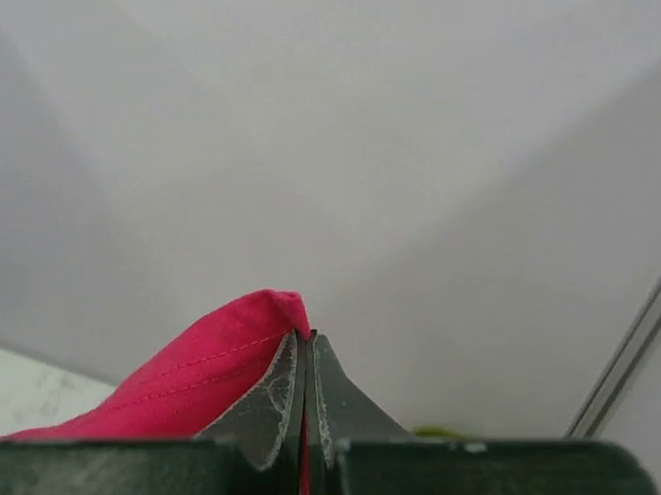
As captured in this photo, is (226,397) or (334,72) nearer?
(226,397)

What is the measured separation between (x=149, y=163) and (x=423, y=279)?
0.426m

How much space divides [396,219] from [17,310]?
712 millimetres

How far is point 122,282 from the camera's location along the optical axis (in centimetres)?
83.4

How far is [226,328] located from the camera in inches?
6.26

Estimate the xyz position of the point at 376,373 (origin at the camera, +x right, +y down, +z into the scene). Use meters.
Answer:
(0.072, 0.198, 0.801)

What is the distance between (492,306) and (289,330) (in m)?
0.611

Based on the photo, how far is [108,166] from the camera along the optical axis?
754 millimetres

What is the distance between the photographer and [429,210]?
0.682 m

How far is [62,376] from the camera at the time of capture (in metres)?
0.924

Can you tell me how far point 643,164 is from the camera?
1.991 ft

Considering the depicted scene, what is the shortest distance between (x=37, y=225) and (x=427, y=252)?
2.054 feet

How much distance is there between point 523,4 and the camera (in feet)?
1.871

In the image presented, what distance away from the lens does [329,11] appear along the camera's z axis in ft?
2.014

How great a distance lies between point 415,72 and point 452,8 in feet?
0.252

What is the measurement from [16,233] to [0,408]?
0.300 m

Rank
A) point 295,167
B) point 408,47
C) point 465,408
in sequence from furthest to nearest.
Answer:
point 465,408, point 295,167, point 408,47

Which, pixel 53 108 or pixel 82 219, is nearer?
pixel 53 108

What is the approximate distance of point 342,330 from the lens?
781 millimetres

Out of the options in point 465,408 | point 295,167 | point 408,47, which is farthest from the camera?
point 465,408

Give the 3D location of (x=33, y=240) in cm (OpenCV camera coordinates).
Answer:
(-49.7, -1.1, 83.9)

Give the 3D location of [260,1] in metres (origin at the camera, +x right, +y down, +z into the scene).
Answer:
(-0.084, -0.294, 0.625)

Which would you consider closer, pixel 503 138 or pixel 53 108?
pixel 503 138
